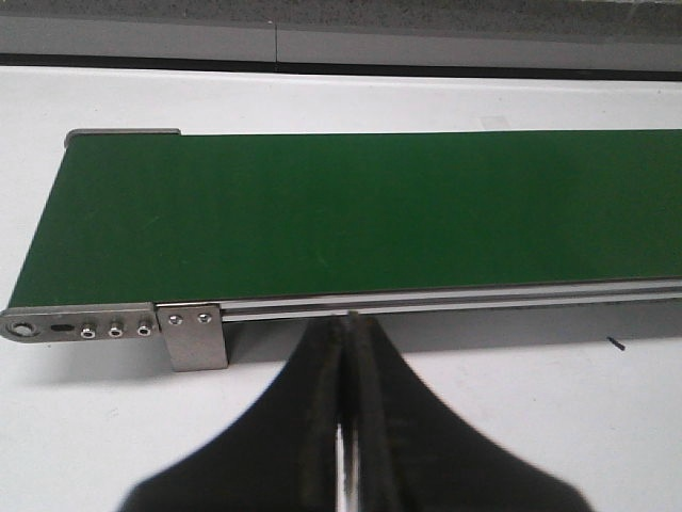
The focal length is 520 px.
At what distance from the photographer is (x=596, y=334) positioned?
0.38 meters

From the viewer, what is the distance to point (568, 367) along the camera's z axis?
358mm

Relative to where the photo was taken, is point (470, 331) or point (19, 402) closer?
point (19, 402)

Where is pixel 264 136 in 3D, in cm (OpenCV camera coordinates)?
(-5.8, -7.2, 39.3)

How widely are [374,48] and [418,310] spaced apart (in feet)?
1.19

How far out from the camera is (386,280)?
0.31 meters

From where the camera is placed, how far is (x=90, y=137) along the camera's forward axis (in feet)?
1.23

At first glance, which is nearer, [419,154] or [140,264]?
[140,264]

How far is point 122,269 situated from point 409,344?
19.1 centimetres

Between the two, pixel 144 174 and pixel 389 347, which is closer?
pixel 389 347

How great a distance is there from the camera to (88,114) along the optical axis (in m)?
0.51

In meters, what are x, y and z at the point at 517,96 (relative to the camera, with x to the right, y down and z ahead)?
(0.197, -0.152, 0.589)

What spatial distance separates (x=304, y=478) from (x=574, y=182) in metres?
0.37

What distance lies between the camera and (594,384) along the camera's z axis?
35.1cm

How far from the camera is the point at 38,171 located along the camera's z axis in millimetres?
447

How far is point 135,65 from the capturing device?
56.9cm

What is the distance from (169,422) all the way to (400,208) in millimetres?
195

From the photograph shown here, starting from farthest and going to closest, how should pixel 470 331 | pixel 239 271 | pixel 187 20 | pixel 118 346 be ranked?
pixel 187 20
pixel 470 331
pixel 118 346
pixel 239 271

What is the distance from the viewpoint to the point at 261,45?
0.57 metres

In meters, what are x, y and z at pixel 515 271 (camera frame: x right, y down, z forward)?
(0.105, 0.024, 0.319)

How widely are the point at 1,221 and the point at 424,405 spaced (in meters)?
0.43

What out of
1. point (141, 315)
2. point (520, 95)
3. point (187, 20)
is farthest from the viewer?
point (520, 95)

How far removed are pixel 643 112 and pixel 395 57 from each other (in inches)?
11.11
